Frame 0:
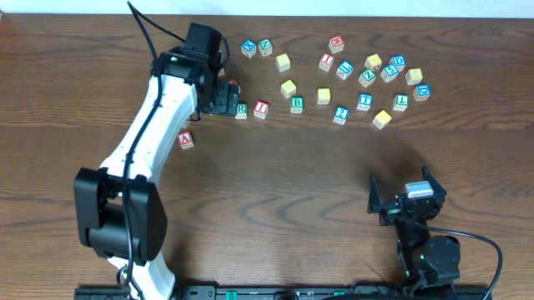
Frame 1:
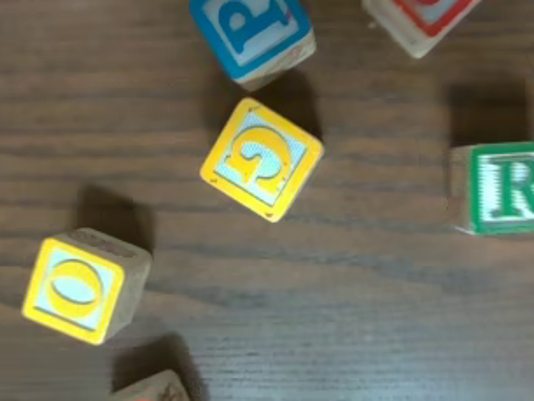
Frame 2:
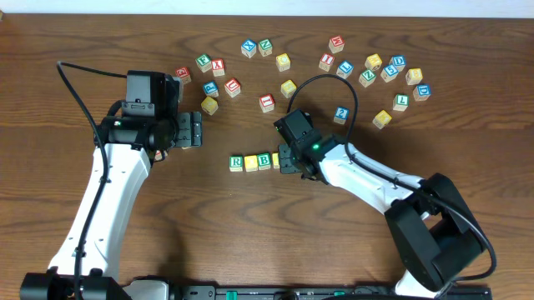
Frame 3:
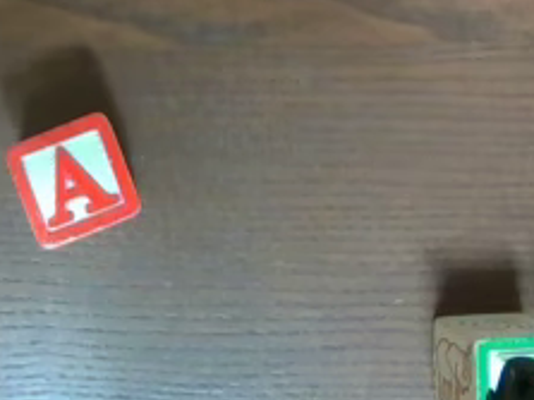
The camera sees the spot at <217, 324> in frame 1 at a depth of 21.9 cm.
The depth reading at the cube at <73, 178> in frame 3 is 20.9 cm.
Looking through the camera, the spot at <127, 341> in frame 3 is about 24.6 cm away.
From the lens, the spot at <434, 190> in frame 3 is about 26.1 cm away.
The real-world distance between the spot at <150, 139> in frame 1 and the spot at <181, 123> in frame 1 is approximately 1.3 cm.
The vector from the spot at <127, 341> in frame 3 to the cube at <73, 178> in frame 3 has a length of 6.3 cm.
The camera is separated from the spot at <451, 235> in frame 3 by 26.3 cm.
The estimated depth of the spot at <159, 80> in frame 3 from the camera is 24.2 cm.
